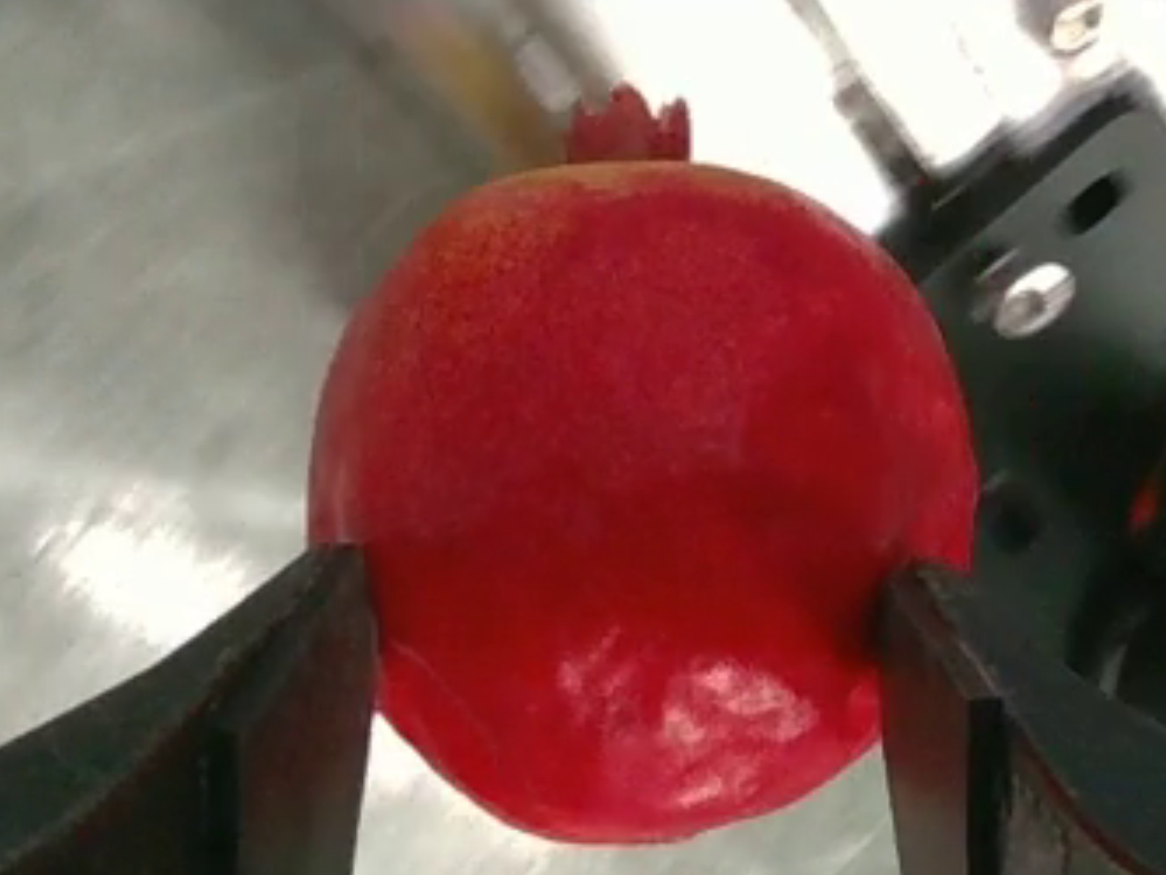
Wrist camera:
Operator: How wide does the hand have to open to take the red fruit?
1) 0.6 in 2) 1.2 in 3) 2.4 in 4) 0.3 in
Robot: 3)
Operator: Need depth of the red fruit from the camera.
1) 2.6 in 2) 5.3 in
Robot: 2)
